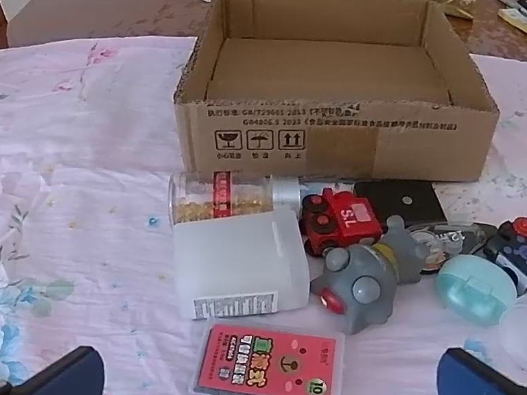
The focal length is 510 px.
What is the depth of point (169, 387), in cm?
29.5
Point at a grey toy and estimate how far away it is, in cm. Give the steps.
Location: (359, 282)
Opposite edges: (328, 309), (414, 240)
Size in the image = √((414 - 328)² + (309 - 240)²) = 110 px
Physical size ≈ 7.3 cm
Depth = focal length × physical size / size in the image = 510 × 7.3 / 110 = 33.8 cm
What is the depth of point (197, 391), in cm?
28.8
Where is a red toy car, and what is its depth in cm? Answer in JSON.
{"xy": [336, 217], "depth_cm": 35.7}
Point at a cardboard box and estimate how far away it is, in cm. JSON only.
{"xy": [294, 84], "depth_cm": 50.1}
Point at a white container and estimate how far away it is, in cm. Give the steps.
Location: (237, 267)
Opposite edges: (175, 275), (306, 256)
Size in the image = √((306 - 175)² + (275 - 256)²) = 132 px
Physical size ≈ 8.1 cm
Depth = focal length × physical size / size in the image = 510 × 8.1 / 132 = 31.3 cm
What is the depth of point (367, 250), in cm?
31.8
